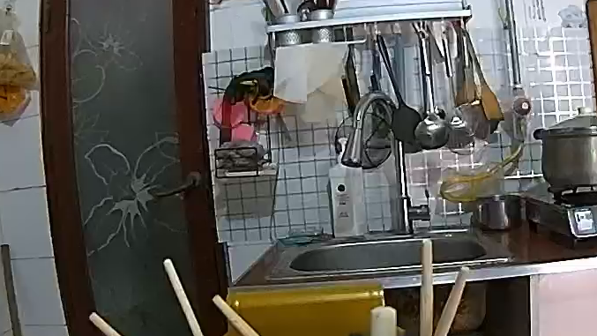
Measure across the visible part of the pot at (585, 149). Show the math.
Physical size: about 17.3 cm
Edge pixels: (588, 115), (594, 187)
Apparent size = sqrt((594 - 588)^2 + (187 - 115)^2) = 72 px
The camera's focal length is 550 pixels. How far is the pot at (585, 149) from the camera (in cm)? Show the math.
Distance = focal length * physical size / apparent size = 550 * 17.3 / 72 = 132.2 cm
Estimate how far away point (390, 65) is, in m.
1.541
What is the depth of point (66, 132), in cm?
164.0
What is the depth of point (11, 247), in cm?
166.6
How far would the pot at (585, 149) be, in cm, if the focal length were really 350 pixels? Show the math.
Distance = focal length * physical size / apparent size = 350 * 17.3 / 72 = 84.1 cm
